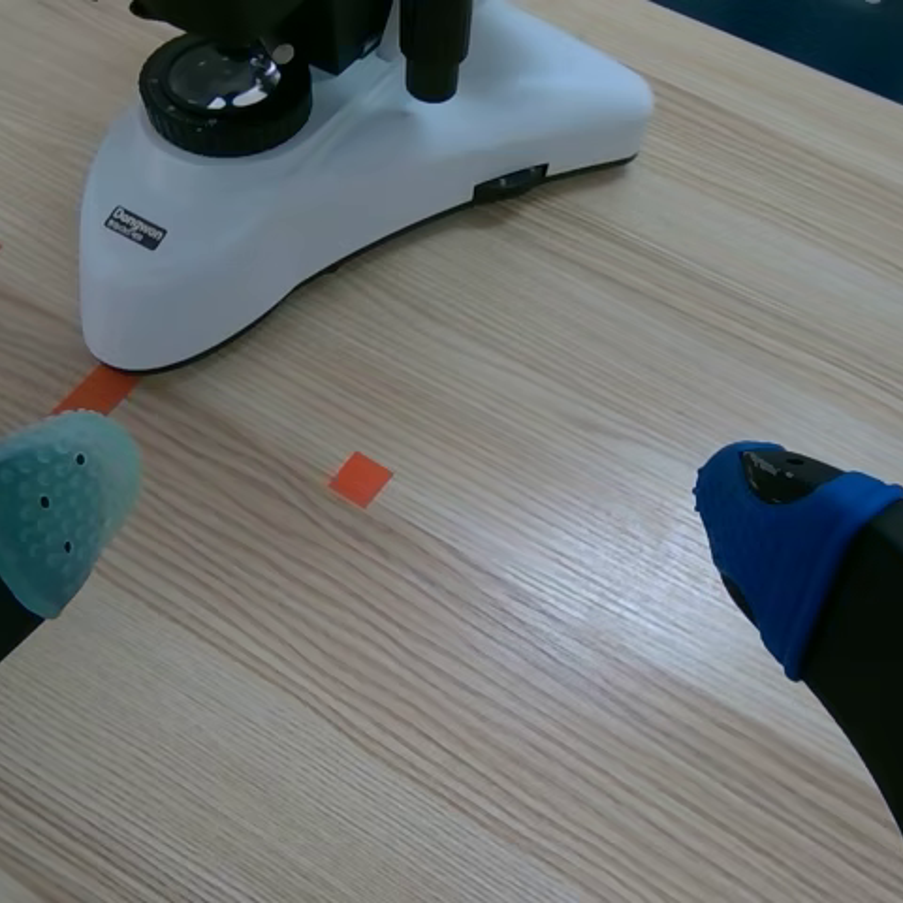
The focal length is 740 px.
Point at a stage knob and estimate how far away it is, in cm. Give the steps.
Pixel: (435, 47)
Edge pixels: (403, 51), (467, 51)
Apparent size = 467 - 403 = 64 px
True size ≈ 2.4 cm
Distance from the camera = focal length × true size / apparent size = 740 × 2.4 / 64 = 27.8 cm
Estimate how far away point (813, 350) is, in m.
0.352
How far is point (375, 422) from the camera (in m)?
0.312
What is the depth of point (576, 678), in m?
0.271
